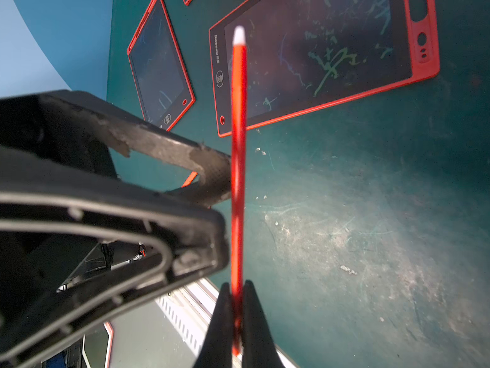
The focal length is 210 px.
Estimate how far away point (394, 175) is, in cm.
17.2
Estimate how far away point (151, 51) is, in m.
0.394
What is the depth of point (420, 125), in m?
0.161
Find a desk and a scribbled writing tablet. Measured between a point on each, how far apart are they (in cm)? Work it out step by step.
Desk: at (387, 228), depth ≈ 17.6 cm
Scribbled writing tablet: at (355, 48), depth ≈ 18.6 cm
Gap in the image plane ≈ 14.7 cm
Depth gap = 18.6 − 17.6 = 1.0 cm
Total distance = √(gap in the image plane² + depth gap²) = √(14.7² + 1.0²) = 14.7 cm
